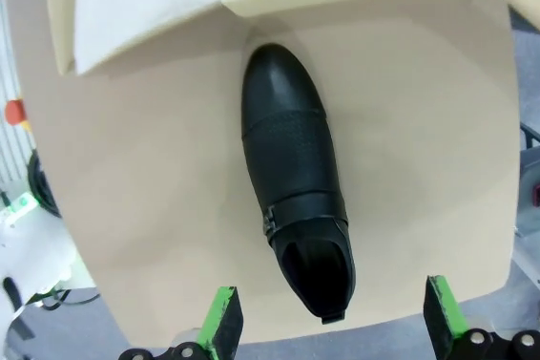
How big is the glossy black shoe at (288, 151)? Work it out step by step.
Actual size ≈ 25.9 cm
Edges: (266, 45), (326, 323)
Apparent size = √((326 − 266)² + (323 − 45)²) = 284 px
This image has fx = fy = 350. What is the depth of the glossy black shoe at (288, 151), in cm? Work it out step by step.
Depth = focal length × actual size / apparent size = 350 × 25.9 / 284 = 31.9 cm
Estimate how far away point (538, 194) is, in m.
0.880
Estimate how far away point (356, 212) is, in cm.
37.0
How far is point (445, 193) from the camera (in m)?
0.356
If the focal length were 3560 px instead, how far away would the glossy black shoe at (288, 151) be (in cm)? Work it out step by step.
Depth = focal length × actual size / apparent size = 3560 × 25.9 / 284 = 324.7 cm
